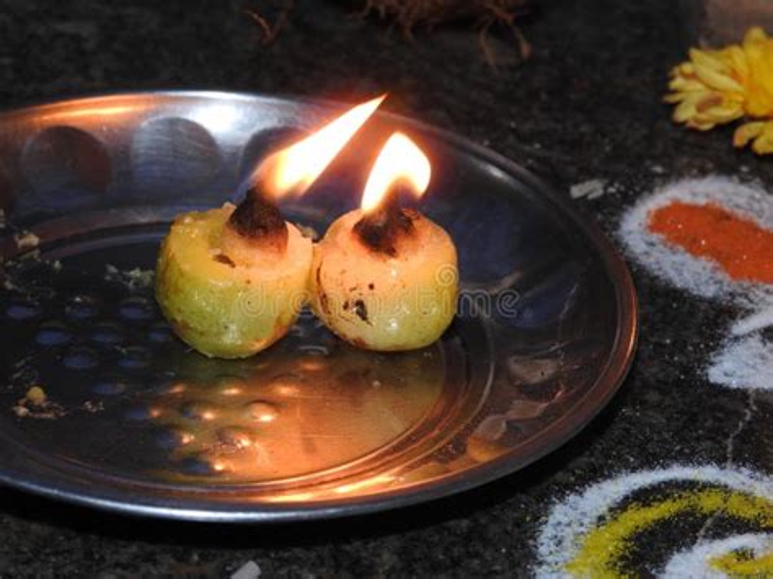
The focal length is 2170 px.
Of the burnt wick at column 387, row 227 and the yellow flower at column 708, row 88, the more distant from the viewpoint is the yellow flower.
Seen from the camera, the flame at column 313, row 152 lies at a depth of 49 centimetres.
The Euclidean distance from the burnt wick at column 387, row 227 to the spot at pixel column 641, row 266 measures 10 centimetres.
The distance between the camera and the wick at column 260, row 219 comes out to 46 centimetres.
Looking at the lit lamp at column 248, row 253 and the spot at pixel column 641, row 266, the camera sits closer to the lit lamp at column 248, row 253.
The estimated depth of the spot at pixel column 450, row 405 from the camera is 46 centimetres.
